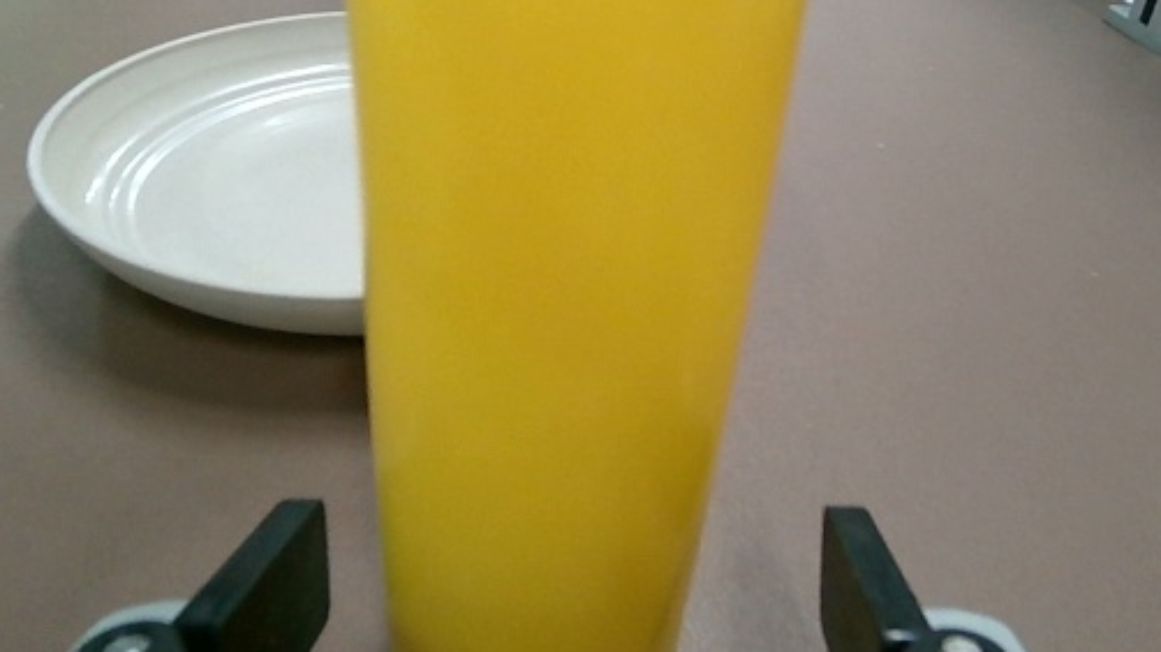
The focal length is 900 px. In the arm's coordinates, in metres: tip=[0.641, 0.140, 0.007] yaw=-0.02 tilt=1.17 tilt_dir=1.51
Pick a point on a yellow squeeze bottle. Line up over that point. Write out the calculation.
Yellow squeeze bottle: pixel (567, 220)
Spot straight below the gripper: (579, 575)
Error right in the picture ~ -0.003 m
Error up in the picture ~ -0.041 m, after correcting for the viewing angle (in raw pixels, the point is above the landing spot)
Picture right, in the arm's axes = (cos(yaw), sin(yaw)) = (cos(-0.02), sin(-0.02)) = (1.000, -0.020)
Picture up, in the arm's axes = (-sin(yaw), cos(yaw)) = (0.020, 1.000)
Move = error right * picture right + error up * picture up = -0.003 * (1.000, -0.020) + (-0.041) * (0.020, 1.000) = (-0.004, -0.041) m
New position = tip + move = (0.641, 0.140) + (-0.004, -0.041) = (0.637, 0.099) m
Distance to move = sqrt((-0.004)**2 + (-0.041)**2) = 0.041 m
Already lined up (within 0.02 m)? 0.041 >= 0.02, so no
